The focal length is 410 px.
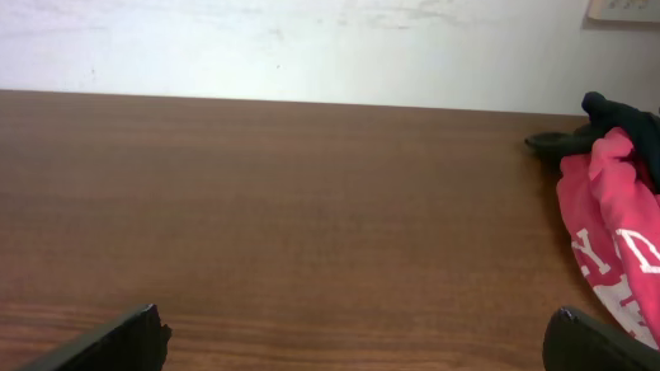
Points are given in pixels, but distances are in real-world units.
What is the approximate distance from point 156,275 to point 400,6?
1.416ft

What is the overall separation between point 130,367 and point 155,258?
27.0 cm

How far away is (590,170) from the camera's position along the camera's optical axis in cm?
36.6

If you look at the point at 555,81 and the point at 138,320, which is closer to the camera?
the point at 138,320

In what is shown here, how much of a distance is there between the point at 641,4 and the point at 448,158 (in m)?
0.34

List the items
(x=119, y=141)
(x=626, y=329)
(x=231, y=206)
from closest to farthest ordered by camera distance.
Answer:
(x=626, y=329) < (x=231, y=206) < (x=119, y=141)

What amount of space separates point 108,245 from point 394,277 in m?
0.23

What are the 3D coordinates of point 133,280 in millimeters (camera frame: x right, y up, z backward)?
(-145, -70, -316)

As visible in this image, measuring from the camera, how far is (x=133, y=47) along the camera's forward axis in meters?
0.57

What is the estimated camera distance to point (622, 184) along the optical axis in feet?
1.11

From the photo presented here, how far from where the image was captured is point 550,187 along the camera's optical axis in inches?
16.89

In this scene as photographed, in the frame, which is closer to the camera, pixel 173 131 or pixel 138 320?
pixel 138 320

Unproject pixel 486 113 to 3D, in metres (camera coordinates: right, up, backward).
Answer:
(0.230, 0.105, -0.587)

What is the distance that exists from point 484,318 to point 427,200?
0.14 meters

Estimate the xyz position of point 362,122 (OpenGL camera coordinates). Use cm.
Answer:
(4.4, 8.5, -55.1)

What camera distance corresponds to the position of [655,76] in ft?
1.85

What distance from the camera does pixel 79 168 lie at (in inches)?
17.44

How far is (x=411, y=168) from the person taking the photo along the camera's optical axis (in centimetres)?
45.6

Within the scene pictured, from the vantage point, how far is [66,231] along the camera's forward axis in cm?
36.1

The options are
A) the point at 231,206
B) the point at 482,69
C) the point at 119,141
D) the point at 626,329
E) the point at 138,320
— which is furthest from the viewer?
the point at 482,69

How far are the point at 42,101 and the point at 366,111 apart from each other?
1.466 feet

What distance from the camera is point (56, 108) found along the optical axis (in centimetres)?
56.4

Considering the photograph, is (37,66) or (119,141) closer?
(119,141)
